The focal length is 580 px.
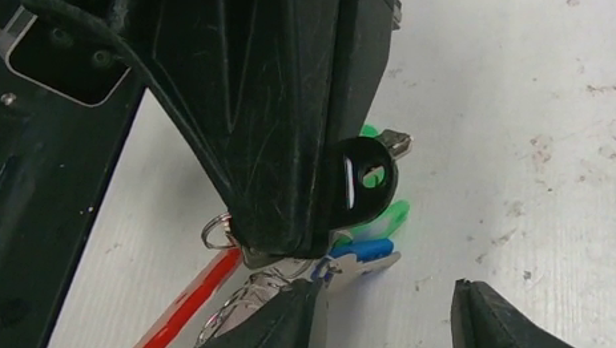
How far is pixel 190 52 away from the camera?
0.542 ft

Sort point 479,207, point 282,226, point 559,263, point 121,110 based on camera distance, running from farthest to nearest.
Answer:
point 121,110, point 479,207, point 559,263, point 282,226

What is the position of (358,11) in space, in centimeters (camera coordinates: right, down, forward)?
(1.4, -4.4, 16.0)

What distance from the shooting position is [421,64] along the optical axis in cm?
31.9

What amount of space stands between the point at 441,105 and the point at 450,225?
70 mm

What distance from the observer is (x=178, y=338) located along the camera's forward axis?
0.273 m

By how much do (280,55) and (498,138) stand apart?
0.564 feet

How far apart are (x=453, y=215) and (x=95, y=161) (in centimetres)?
19.9

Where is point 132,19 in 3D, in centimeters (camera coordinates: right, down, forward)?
(-4.7, -4.2, 17.2)

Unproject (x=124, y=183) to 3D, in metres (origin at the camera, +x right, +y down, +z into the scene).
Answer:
(-0.096, 0.006, 0.328)

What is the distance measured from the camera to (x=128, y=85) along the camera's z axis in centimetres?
36.2

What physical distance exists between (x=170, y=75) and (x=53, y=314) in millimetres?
186

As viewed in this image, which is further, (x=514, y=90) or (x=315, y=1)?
(x=514, y=90)

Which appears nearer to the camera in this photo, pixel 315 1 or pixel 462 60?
pixel 315 1

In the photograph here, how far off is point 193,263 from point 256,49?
0.543 feet

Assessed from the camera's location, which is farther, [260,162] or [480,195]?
[480,195]

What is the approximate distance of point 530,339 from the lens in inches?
3.71

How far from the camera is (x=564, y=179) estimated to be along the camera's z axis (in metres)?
0.264

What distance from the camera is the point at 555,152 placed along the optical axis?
27.3 centimetres

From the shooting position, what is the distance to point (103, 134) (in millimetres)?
348

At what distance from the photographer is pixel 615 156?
0.866 ft

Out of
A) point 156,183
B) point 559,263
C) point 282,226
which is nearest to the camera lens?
point 282,226

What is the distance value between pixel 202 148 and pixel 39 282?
201 mm
